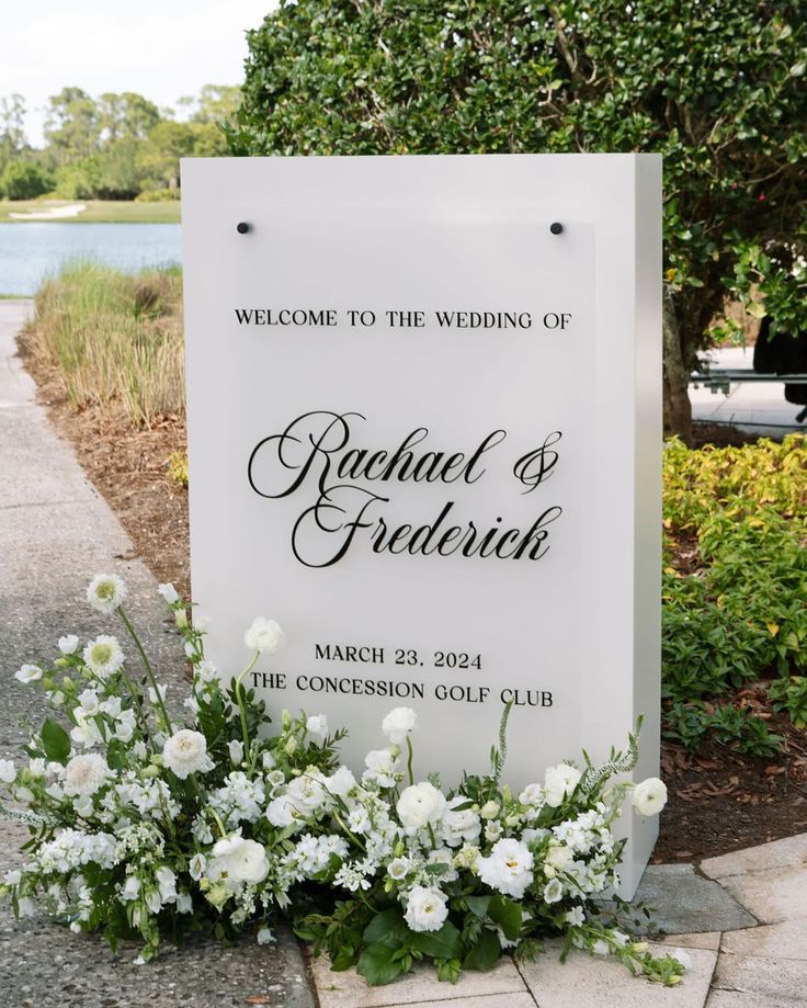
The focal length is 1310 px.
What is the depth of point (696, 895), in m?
3.36
